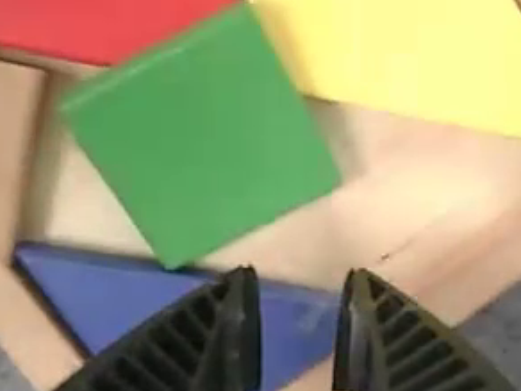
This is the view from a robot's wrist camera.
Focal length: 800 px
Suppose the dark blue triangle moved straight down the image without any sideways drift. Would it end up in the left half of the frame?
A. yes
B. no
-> A
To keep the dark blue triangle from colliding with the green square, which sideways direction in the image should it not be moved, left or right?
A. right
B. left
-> A
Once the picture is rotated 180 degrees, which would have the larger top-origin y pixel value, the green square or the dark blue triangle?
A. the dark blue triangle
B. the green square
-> B
